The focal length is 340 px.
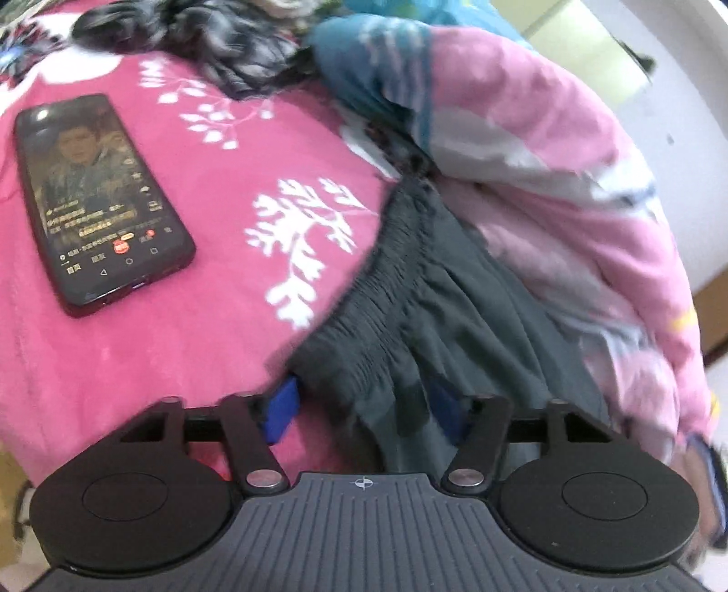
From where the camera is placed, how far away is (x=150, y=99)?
0.190 m

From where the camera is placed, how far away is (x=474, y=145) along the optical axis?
0.359 meters

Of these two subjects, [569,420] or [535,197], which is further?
[535,197]

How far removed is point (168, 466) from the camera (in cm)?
6.0

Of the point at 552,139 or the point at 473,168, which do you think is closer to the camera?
the point at 552,139

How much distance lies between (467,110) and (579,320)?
36.0 centimetres

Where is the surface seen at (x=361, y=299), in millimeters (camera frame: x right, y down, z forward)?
(-2, 0, 188)

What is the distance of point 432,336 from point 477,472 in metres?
0.143

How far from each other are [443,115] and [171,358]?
36.4cm

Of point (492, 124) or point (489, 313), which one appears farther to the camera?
point (492, 124)

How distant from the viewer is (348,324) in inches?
6.62

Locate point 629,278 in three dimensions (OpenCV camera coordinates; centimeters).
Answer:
(39.3, -3.2, 39.2)

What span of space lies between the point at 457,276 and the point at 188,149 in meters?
0.225

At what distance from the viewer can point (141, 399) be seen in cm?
10.6

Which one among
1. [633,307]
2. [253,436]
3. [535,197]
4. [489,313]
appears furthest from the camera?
[633,307]

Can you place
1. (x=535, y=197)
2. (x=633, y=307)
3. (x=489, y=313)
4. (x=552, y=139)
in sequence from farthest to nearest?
(x=633, y=307) > (x=535, y=197) > (x=552, y=139) > (x=489, y=313)

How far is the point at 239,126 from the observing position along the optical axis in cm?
24.9

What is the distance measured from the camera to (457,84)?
0.992 feet

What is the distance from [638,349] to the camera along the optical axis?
45.3cm

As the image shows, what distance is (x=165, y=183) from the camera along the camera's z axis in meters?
0.166

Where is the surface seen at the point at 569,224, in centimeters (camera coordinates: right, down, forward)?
(26.5, -9.8, 37.6)

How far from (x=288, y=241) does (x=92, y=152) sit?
0.137 meters

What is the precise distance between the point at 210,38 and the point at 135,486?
0.356 metres
